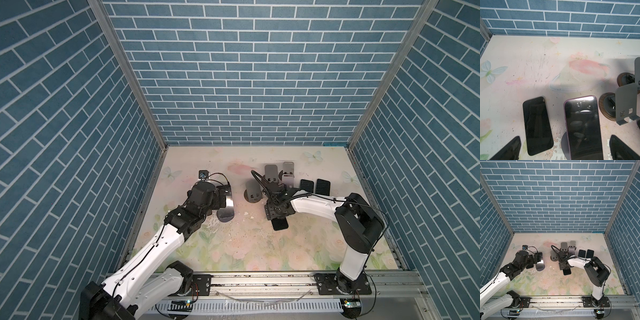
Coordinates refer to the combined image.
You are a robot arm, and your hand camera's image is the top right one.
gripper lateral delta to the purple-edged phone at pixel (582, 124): Right by 1.5 inches.
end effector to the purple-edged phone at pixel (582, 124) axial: 2.7 inches.
